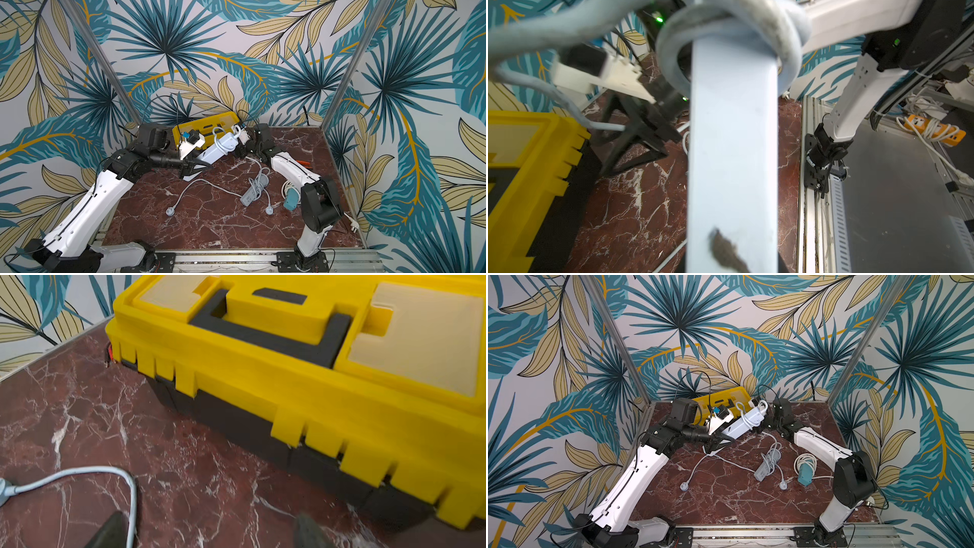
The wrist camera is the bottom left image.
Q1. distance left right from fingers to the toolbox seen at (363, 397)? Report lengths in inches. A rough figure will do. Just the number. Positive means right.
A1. 4

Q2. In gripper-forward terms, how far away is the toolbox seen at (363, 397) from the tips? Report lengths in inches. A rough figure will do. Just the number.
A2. 3

